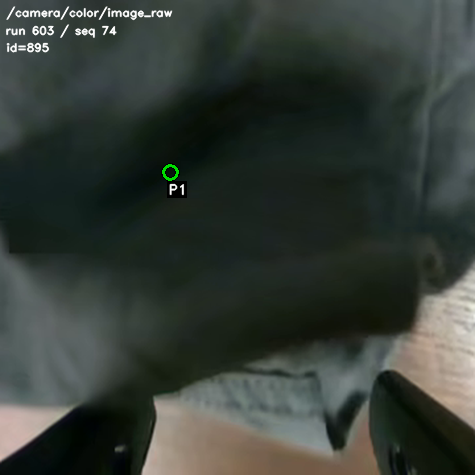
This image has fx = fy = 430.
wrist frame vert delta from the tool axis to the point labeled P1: up by 43mm
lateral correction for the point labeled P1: left
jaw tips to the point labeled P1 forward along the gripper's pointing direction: 27mm
